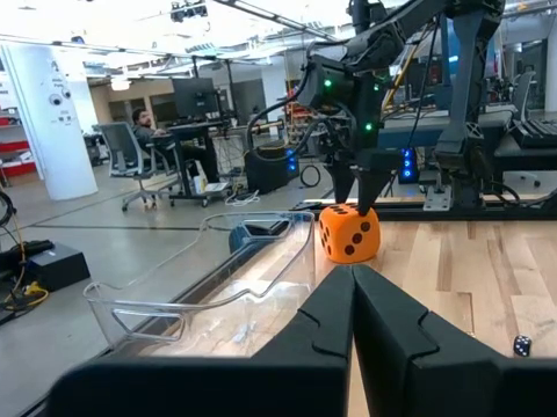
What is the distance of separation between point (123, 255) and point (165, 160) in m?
1.59

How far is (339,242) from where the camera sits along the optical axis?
57.7 centimetres

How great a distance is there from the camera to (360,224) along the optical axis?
0.58 meters

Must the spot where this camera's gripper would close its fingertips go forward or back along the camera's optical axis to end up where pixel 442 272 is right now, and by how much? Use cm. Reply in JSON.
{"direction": "forward", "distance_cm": 39.7}

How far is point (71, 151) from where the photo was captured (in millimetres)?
5144

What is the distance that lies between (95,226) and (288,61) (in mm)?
3334

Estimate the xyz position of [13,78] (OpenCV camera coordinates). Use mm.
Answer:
(-3096, -1533, 4747)

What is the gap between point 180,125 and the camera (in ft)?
15.06

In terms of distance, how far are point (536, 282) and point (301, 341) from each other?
1.647ft

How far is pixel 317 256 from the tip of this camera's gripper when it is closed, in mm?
534

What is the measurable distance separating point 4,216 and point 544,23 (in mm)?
6254

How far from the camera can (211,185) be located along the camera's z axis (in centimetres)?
493.3

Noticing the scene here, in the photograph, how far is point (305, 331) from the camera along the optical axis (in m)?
0.07

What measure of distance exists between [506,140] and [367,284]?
114.4cm

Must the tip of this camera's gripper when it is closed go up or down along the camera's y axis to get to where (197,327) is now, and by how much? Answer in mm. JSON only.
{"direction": "down", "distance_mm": 129}

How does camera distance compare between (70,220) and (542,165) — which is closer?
(542,165)

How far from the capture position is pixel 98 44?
17.256 ft

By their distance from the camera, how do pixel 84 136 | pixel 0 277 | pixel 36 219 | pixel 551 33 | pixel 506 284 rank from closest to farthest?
pixel 506 284
pixel 0 277
pixel 551 33
pixel 36 219
pixel 84 136

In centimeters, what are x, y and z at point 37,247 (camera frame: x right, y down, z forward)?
(-204.9, 33.6, 342.5)

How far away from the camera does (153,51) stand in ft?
17.65

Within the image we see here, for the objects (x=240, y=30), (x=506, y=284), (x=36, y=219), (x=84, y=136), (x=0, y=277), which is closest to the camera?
(x=506, y=284)

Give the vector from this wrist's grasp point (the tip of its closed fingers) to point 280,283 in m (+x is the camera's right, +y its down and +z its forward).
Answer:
(-0.018, 0.091, 0.452)

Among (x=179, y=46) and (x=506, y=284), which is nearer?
(x=506, y=284)

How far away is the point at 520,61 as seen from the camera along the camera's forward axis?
424.0 centimetres

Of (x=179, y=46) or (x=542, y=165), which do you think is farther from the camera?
(x=179, y=46)

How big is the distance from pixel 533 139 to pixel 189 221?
11.828 feet

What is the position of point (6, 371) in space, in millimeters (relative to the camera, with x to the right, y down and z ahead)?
(-1409, 853, 2094)
